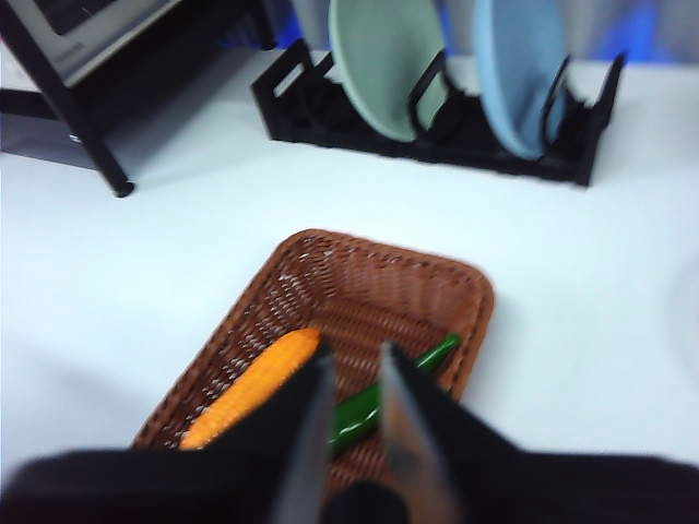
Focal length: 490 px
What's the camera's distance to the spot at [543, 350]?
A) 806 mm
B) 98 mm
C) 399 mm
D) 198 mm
C
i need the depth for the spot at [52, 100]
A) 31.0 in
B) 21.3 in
B
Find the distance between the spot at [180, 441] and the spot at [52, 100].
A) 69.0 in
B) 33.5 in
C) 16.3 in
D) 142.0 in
C
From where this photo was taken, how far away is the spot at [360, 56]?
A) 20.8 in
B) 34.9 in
A
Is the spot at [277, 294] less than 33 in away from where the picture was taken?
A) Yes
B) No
A
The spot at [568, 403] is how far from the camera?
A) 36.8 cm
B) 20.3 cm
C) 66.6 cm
A
